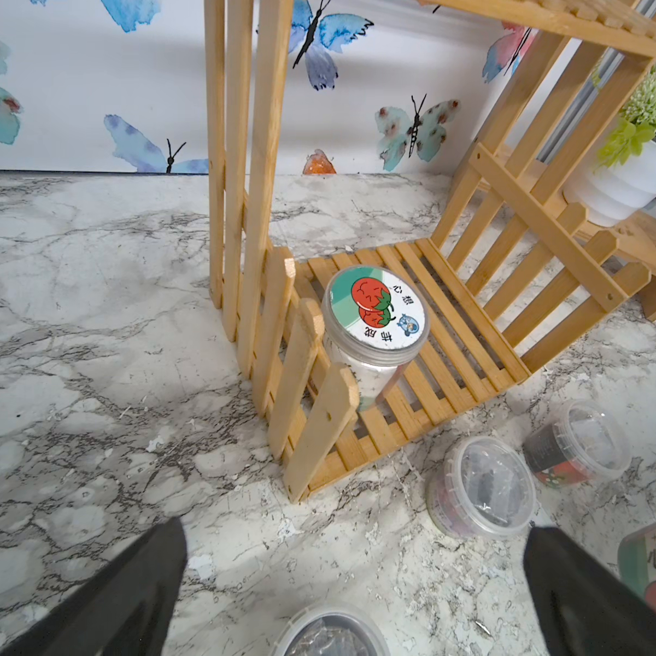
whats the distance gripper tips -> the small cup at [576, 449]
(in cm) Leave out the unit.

29.2

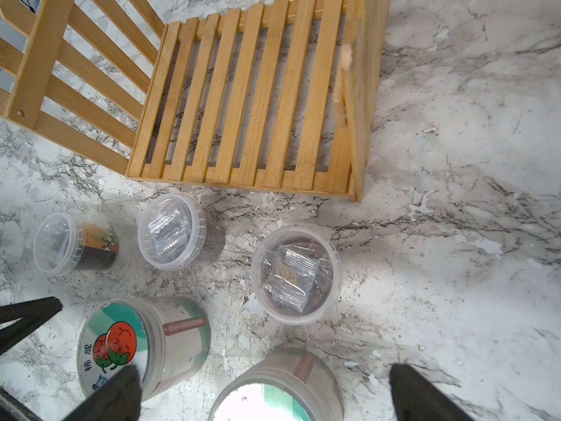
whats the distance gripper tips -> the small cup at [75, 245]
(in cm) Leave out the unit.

28.9

